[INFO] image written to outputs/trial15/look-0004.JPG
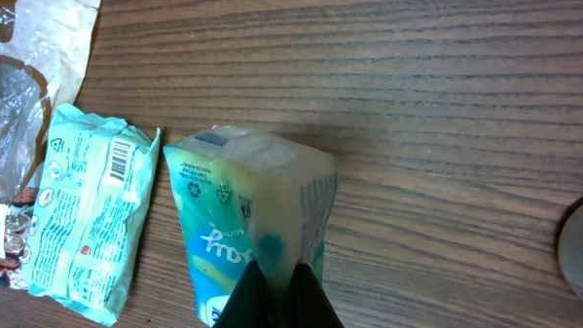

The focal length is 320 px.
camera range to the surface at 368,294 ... 188 mm
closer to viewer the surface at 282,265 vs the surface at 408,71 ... the surface at 282,265
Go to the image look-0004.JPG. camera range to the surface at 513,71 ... 167 mm
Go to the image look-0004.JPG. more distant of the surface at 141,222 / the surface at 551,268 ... the surface at 141,222
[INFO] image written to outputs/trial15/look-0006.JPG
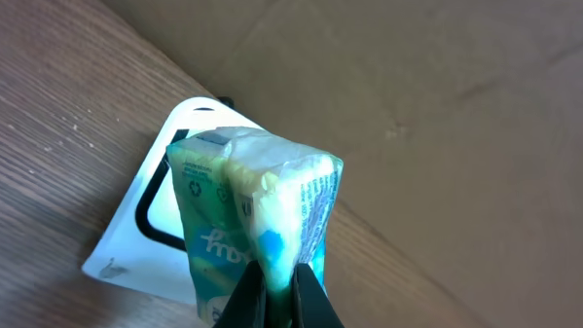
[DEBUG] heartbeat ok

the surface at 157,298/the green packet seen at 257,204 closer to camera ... the green packet seen at 257,204
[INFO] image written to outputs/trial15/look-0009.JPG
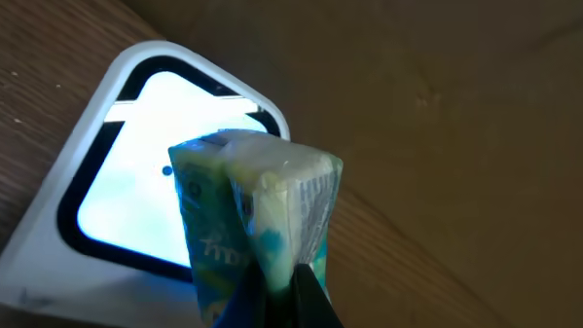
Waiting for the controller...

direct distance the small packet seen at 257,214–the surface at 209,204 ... 25 mm
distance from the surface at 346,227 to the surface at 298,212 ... 218 mm
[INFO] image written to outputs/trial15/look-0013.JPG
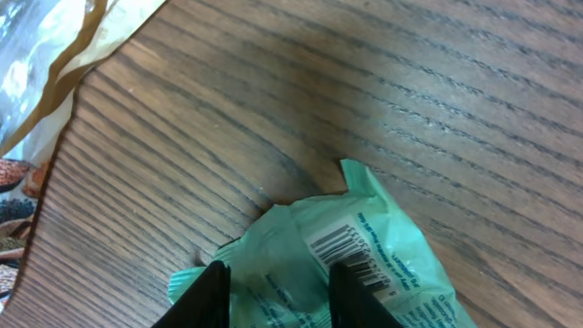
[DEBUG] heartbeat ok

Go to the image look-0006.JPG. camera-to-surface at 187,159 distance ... 99 mm
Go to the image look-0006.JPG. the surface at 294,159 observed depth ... 92 mm
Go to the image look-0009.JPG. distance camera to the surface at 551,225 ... 265 mm
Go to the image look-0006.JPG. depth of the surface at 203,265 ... 111 mm
